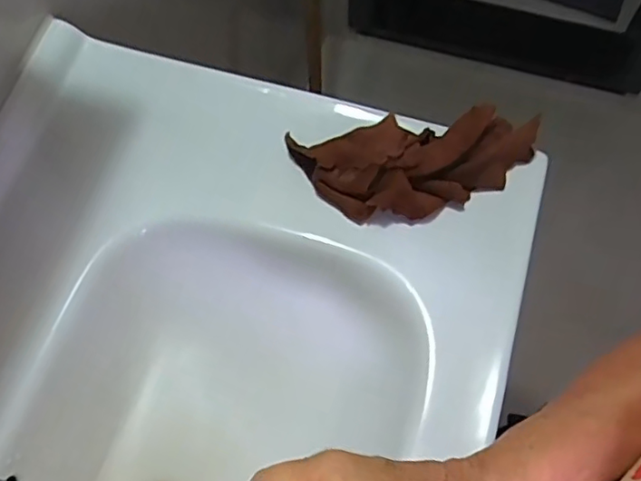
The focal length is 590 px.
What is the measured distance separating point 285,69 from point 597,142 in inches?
29.36

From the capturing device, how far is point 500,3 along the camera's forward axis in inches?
59.00

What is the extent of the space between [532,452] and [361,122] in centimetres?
31.5

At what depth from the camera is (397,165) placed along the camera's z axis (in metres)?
0.486

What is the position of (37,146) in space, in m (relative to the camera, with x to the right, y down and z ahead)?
(-0.256, -0.083, 0.562)

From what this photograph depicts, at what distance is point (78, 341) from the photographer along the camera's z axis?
1.757 feet

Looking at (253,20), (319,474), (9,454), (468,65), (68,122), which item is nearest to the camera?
(319,474)

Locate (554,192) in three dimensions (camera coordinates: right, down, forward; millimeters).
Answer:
(598, -120, 1491)

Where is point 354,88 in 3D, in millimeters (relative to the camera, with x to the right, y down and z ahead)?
(91, -383, 1546)

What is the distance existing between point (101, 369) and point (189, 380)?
78 millimetres

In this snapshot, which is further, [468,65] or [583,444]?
[468,65]

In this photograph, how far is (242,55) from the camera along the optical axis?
132.9 centimetres

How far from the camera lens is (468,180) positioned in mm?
503

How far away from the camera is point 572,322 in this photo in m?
1.657

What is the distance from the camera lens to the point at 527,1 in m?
1.463

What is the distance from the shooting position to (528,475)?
274mm

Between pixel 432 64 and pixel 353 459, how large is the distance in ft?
4.293

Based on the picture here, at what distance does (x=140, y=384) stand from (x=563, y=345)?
57.21 inches

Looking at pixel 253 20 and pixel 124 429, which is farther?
pixel 253 20

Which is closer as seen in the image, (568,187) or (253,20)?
(253,20)

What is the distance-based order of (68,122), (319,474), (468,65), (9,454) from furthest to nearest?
1. (468,65)
2. (68,122)
3. (9,454)
4. (319,474)

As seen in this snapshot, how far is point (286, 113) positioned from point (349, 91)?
41.53 inches

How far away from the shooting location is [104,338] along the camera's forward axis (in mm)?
539
